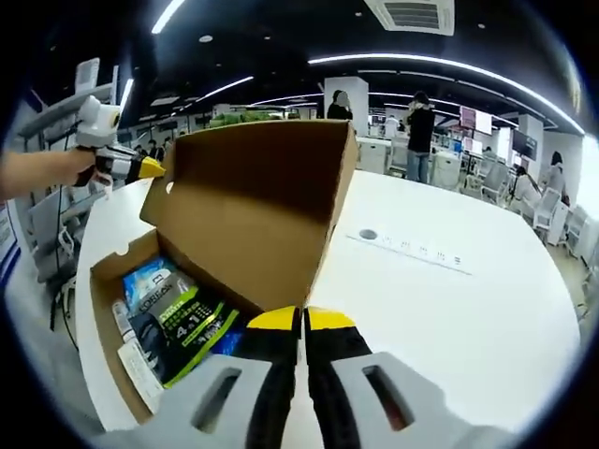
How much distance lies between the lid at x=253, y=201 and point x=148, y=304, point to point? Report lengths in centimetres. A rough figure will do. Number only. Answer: 21
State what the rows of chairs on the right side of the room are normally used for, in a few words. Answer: Sitting on
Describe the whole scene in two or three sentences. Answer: An open brown cardboard box holding several colorful packages sits on a white table, with a yellow-tipped gripper in the foreground. On the left, a hand holds another yellow-tipped gripper against the raised cardboard flap. Behind the table is a large office with a dark ceiling, bright strip lights, desks, chairs and several people.
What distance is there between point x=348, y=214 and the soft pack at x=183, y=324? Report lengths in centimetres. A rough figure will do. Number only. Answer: 45
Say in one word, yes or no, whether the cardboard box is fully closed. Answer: No
